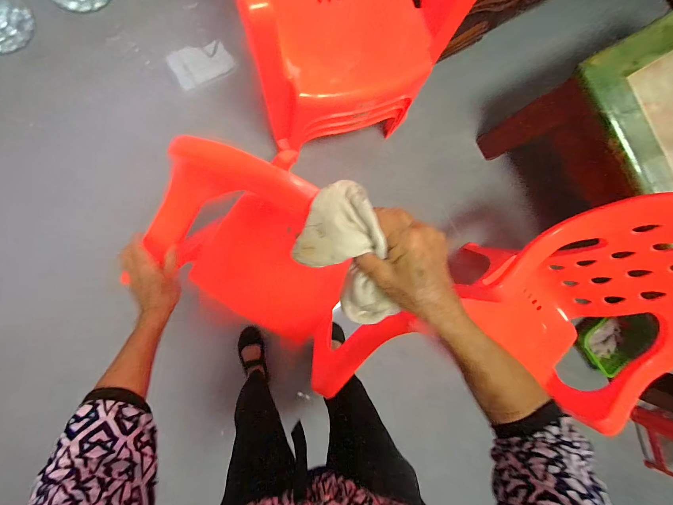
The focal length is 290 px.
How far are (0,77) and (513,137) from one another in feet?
6.262

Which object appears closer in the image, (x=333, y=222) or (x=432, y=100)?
(x=333, y=222)

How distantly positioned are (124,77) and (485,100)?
1484 mm

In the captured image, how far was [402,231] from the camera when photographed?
25.9 cm

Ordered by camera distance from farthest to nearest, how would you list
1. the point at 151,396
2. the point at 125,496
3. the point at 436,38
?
the point at 151,396 > the point at 436,38 > the point at 125,496

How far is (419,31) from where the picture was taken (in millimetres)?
749

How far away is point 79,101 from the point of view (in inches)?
48.26

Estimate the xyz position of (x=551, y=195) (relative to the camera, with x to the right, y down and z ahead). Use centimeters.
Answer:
(73.5, -19.4, 100.7)

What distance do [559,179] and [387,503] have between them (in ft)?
3.507

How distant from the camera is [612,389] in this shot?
2.559 feet

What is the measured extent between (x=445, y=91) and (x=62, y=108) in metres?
1.581

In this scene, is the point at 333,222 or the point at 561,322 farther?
the point at 561,322

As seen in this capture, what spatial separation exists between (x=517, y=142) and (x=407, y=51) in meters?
0.590

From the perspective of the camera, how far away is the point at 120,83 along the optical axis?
123.3cm

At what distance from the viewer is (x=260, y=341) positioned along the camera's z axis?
3.532 feet

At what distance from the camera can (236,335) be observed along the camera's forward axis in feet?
3.107

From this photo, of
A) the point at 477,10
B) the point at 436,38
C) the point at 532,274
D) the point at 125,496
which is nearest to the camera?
the point at 125,496

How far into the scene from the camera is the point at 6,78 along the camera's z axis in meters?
1.087

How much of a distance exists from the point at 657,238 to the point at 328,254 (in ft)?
2.775

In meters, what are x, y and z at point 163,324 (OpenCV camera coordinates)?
(-0.240, 0.100, 0.408)

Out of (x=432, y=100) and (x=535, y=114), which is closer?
(x=535, y=114)

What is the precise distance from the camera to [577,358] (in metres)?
1.327

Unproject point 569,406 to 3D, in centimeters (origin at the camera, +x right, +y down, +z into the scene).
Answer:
(70.0, 46.2, 88.4)
